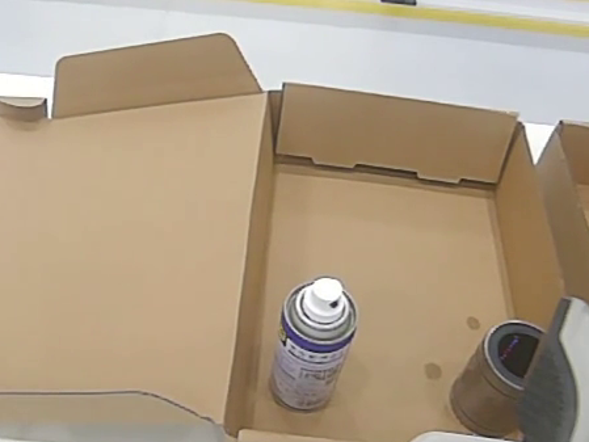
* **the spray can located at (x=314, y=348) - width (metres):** 0.04
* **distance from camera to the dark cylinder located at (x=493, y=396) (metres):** 0.39
